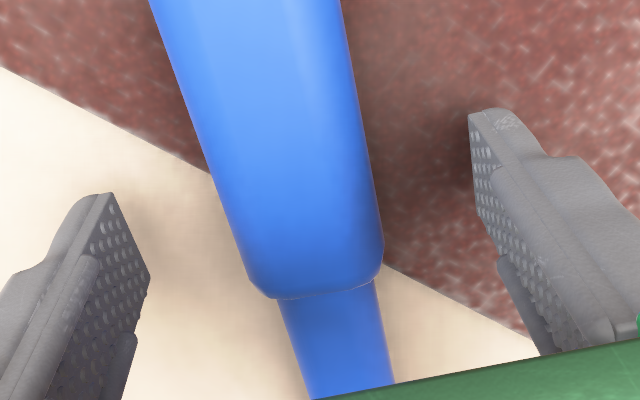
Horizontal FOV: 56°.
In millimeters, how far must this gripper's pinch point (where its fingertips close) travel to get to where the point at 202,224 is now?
39

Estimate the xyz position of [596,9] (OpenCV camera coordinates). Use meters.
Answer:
(0.066, -0.046, 0.145)

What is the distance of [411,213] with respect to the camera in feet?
0.562

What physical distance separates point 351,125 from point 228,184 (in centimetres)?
3.1

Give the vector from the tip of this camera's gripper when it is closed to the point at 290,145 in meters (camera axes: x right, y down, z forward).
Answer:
(-0.001, -0.012, -0.024)

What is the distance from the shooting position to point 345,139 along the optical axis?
13.2cm

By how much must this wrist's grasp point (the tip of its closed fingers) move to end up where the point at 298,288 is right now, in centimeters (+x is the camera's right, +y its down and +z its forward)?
(0.0, 2.2, -0.1)

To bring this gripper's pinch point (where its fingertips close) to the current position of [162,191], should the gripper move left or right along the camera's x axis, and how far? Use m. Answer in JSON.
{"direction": "left", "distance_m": 0.040}

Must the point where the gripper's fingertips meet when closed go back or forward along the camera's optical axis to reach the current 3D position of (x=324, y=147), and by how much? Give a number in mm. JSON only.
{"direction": "back", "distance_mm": 23}

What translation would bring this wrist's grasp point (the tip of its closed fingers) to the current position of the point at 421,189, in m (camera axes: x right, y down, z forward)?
(0.033, -0.003, 0.014)

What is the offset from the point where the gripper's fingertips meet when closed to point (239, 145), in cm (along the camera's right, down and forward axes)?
(-1.2, -1.2, -2.4)

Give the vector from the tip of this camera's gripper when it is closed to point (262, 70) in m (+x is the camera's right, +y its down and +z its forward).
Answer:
(-0.006, -0.026, -0.033)

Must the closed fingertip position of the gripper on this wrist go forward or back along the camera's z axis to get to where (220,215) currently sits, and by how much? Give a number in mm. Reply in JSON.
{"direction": "forward", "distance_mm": 24}

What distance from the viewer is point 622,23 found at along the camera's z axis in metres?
0.147

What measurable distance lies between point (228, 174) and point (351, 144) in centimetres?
2.8

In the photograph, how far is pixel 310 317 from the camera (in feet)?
0.532

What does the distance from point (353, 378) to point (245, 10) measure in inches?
4.36

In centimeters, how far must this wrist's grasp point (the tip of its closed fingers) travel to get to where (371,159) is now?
2.4

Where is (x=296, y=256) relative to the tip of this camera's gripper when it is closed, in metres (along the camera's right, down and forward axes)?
(0.000, 0.014, -0.007)

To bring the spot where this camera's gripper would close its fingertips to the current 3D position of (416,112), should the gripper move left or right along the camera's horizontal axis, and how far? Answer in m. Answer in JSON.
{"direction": "right", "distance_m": 0.030}
